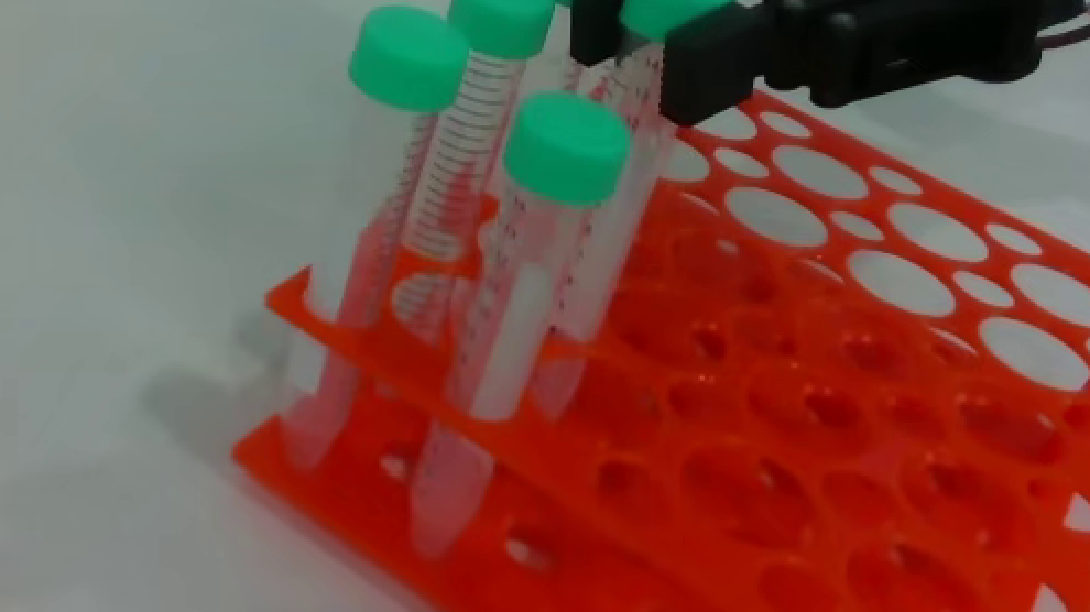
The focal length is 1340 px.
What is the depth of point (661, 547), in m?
0.251
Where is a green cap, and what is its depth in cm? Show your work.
Pixel: (569, 144)
Opposite edges: (513, 130), (622, 167)
Apparent span = √((622 − 513)² + (167 − 130)²) = 115 px
Physical span ≈ 2.0 cm
Depth = focal length × physical span / apparent span = 1340 × 2.0 / 115 = 23.3 cm
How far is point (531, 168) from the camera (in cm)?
23.3
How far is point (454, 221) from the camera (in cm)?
29.6
